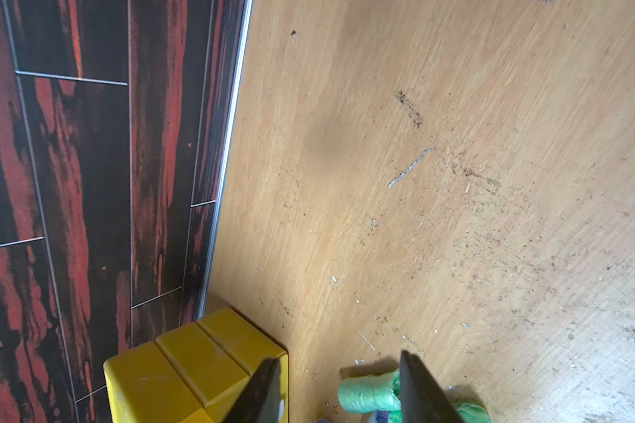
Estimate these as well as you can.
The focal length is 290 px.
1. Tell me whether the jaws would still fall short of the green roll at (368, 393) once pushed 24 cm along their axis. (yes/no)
no
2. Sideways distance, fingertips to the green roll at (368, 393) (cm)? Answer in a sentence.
Seen from the wrist camera, the green roll at (368, 393) is offset from the fingertips by 4.2 cm right.
